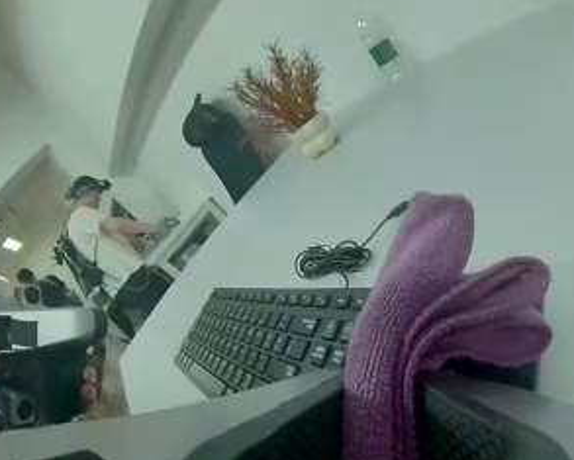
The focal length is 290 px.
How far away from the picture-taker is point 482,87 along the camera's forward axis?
33.9cm

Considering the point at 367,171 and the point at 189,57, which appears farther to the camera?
the point at 189,57

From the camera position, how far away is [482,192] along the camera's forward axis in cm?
20.0

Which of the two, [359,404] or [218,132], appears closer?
[359,404]

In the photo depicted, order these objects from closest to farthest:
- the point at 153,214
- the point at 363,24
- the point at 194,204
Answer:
the point at 363,24, the point at 194,204, the point at 153,214

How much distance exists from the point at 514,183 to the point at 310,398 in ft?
0.695

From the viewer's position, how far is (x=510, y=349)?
0.272 feet

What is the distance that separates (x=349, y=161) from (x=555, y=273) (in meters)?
0.408

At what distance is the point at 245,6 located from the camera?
93.2 cm

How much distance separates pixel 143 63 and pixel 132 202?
226.5 cm

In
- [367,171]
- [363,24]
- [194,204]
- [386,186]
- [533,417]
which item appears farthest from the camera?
[194,204]

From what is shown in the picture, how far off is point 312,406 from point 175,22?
1.542 metres

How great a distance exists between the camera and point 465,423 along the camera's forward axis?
0.059m

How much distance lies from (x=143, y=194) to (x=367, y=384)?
10.967 feet

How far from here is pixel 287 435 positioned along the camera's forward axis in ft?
0.224

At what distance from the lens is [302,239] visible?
0.395 m

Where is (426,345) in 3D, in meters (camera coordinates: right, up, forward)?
(0.042, -0.038, 0.083)

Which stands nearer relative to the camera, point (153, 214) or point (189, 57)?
point (189, 57)

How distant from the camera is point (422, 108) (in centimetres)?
44.1

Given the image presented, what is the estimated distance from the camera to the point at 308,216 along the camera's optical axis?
17.38 inches

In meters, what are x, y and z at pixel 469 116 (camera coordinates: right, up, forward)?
(0.220, 0.146, 0.306)

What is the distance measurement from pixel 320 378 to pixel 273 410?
0.080 ft

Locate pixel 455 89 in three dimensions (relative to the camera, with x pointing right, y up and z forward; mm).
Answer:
(265, 240, 405)
